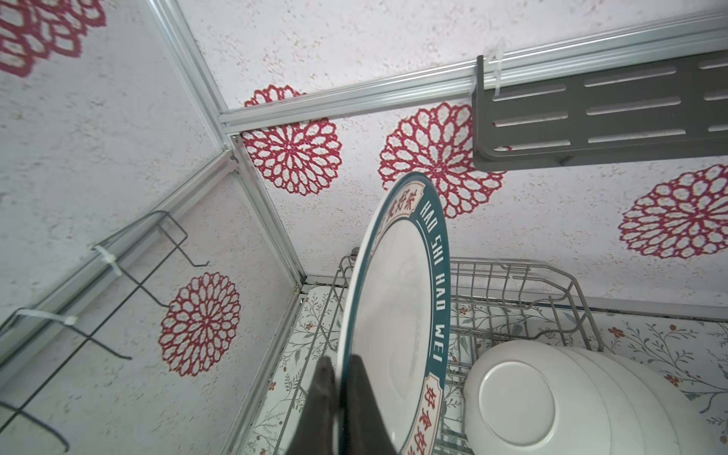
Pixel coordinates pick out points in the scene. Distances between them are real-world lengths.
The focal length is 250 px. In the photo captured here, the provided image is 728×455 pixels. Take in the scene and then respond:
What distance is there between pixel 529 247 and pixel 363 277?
0.53 metres

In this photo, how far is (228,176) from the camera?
516 mm

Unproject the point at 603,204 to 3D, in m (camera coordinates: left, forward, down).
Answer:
(-0.416, 0.404, -0.031)

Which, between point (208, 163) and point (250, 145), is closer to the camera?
point (208, 163)

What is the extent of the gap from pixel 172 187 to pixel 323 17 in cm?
33.1

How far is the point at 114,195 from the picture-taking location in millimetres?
342

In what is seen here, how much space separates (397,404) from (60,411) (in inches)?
15.66

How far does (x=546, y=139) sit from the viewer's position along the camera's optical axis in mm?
280

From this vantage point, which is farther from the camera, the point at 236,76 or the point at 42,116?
the point at 236,76

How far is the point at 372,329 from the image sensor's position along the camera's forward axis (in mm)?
140

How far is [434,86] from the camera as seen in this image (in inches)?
13.32

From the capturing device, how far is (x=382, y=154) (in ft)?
1.48

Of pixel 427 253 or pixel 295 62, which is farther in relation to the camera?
pixel 295 62

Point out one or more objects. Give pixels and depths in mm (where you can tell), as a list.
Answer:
- lettered round plate (394, 314): 161 mm
- dish rack (582, 298)

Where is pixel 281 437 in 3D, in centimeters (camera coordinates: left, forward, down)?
(10.7, 45.2, 35.2)

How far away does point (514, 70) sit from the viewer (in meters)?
0.30

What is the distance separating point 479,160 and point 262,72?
0.35 metres

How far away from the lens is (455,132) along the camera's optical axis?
395 millimetres
